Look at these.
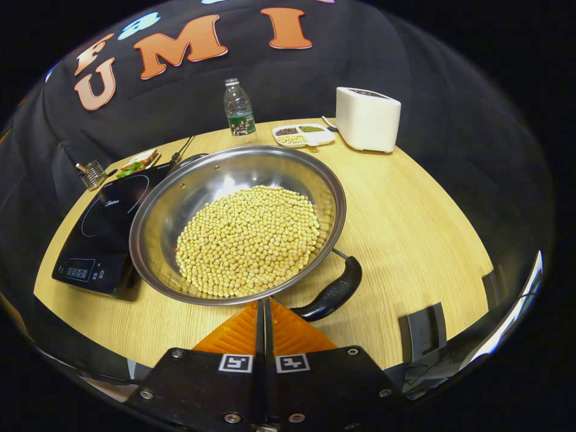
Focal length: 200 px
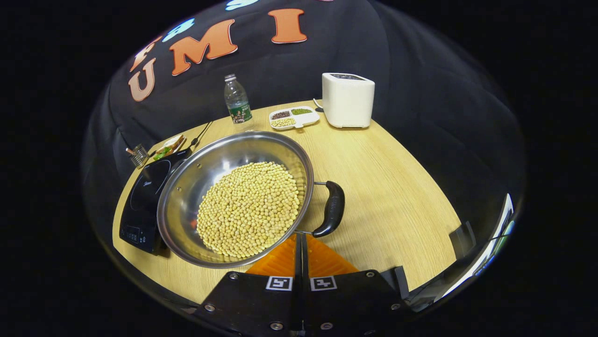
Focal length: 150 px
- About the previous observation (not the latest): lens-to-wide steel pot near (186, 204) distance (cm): 26.8
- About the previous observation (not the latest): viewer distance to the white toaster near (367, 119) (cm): 33.5
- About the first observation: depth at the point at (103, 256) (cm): 17.5
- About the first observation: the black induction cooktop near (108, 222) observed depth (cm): 22.7
